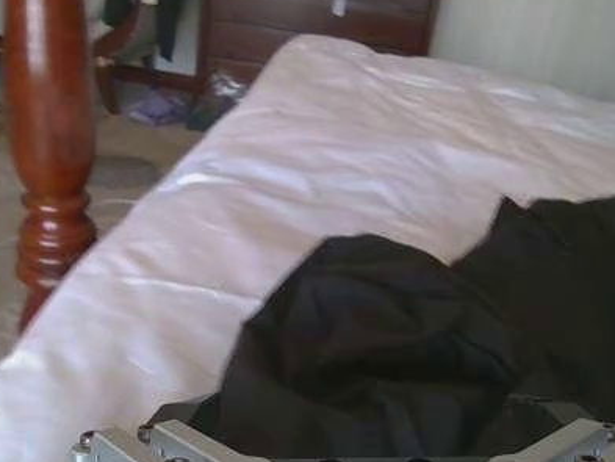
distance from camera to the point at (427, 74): 147.8 cm
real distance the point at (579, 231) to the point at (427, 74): 110.7 cm
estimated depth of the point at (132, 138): 271.6 cm
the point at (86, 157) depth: 74.0 cm
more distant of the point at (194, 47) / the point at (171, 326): the point at (194, 47)
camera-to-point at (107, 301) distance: 38.4 cm
